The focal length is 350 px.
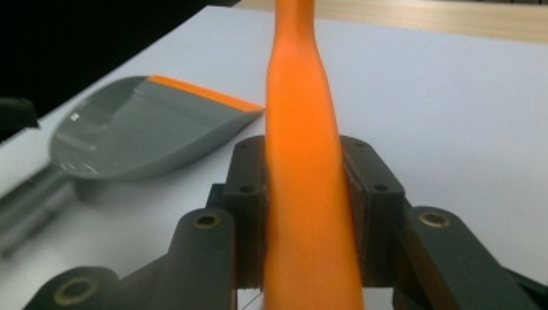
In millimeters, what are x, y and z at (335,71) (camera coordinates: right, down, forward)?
(57, -78, 325)

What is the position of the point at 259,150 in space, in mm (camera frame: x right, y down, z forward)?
(-4, -1, 100)

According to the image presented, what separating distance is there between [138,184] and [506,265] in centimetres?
25.5

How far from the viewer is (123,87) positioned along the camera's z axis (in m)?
0.388

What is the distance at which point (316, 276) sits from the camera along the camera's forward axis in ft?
0.246

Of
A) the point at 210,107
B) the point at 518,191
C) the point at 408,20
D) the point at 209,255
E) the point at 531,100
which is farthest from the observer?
the point at 408,20

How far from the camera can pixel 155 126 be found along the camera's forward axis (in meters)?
0.338

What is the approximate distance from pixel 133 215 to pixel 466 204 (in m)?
0.225

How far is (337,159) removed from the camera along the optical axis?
0.091 meters

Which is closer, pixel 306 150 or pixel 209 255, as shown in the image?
pixel 209 255

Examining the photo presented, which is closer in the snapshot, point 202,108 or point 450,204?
point 450,204

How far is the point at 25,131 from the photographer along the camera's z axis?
16.19 inches

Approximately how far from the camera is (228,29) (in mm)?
453

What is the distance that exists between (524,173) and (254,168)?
0.190 meters

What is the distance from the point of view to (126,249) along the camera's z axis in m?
0.244

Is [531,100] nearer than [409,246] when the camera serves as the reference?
No

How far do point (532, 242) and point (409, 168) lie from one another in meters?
0.074

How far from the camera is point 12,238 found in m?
0.284

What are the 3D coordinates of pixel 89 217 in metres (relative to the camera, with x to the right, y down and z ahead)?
(-0.146, 0.049, 0.277)

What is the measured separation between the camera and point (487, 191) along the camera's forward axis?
20.3 centimetres

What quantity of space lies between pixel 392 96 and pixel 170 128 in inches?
7.83

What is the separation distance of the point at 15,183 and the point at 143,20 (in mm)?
526

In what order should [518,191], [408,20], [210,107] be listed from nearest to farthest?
[518,191] → [210,107] → [408,20]
